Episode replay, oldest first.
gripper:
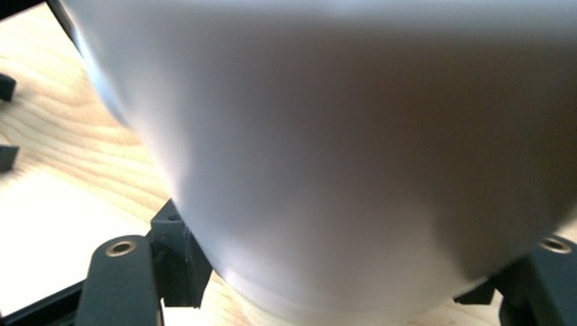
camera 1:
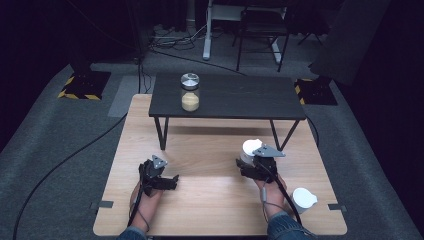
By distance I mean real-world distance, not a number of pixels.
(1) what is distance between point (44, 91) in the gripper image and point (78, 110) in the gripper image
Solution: ~0.050m.
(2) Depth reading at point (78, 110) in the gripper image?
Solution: ~0.253m.
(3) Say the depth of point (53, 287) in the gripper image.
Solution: ~0.164m.
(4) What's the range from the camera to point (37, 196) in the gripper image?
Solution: ~0.201m.
